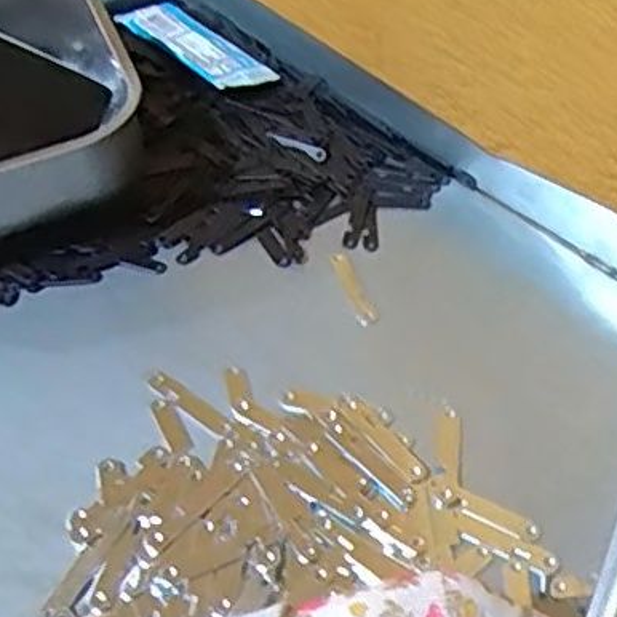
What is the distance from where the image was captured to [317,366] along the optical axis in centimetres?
45.4

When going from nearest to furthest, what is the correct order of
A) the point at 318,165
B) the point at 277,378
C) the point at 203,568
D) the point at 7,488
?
the point at 203,568
the point at 7,488
the point at 277,378
the point at 318,165

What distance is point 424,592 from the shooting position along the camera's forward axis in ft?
0.891

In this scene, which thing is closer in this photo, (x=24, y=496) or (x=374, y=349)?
(x=24, y=496)

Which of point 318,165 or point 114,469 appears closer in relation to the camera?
point 114,469

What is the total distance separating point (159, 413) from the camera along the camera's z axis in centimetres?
42.6

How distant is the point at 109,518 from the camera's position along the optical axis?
387mm

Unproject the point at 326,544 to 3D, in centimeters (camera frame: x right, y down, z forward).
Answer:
(0.8, 9.9, 37.3)

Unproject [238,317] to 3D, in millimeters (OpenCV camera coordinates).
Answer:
(-35, 5, 470)

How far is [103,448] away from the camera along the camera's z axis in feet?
1.350

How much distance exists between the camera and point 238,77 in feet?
1.897

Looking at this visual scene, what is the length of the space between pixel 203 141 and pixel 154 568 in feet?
0.917

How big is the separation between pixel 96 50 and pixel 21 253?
154 mm

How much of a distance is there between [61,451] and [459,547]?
0.183 m

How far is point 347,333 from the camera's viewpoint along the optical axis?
46.4cm

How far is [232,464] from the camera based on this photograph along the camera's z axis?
402mm

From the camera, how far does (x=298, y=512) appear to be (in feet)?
1.253

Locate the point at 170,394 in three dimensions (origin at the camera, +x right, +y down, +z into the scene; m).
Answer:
(-0.065, 0.042, 0.436)

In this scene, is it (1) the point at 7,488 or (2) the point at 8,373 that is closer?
(1) the point at 7,488

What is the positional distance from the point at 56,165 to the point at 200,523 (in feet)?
0.668

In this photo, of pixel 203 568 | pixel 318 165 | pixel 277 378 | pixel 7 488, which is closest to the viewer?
pixel 203 568

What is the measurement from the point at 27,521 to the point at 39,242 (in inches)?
6.63

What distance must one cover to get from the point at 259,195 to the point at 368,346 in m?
0.122
